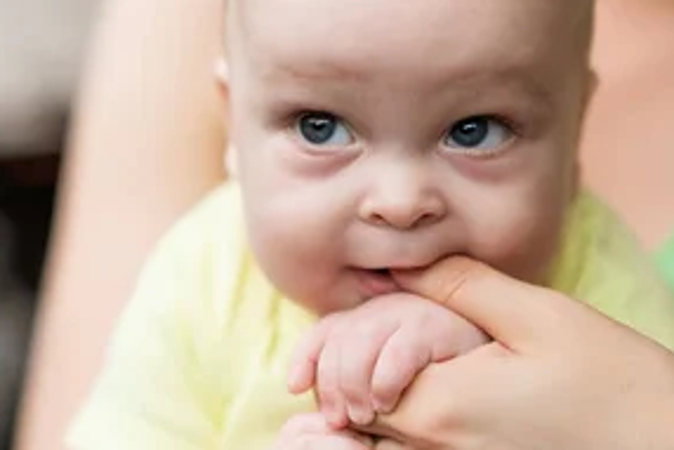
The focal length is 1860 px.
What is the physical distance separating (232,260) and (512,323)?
0.14 m

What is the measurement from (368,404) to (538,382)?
72 mm

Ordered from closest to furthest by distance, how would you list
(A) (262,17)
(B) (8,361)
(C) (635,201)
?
(A) (262,17), (C) (635,201), (B) (8,361)

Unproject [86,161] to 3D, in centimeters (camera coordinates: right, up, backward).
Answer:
(-16, 4, -118)

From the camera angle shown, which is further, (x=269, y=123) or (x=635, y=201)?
(x=635, y=201)

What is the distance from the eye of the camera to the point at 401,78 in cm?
72

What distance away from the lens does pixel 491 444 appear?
78 cm

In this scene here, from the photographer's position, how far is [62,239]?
46.8 inches

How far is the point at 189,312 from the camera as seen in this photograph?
32.9 inches

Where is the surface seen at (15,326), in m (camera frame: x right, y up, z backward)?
(-0.36, -0.11, -2.11)

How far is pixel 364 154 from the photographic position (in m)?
0.74

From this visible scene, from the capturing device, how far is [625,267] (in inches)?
34.0

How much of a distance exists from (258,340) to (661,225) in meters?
0.33

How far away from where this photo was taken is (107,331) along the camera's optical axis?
1068 mm

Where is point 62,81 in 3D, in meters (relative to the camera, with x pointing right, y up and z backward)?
(-0.59, 0.31, -3.98)

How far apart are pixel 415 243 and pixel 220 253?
12 cm

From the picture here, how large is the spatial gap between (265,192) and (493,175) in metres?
0.10

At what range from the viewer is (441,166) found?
2.44ft

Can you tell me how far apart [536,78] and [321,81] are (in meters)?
0.09

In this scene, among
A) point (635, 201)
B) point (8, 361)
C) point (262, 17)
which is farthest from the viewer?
point (8, 361)

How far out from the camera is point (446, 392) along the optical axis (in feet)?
2.55

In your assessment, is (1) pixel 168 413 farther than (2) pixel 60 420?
No

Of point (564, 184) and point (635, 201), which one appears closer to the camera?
point (564, 184)
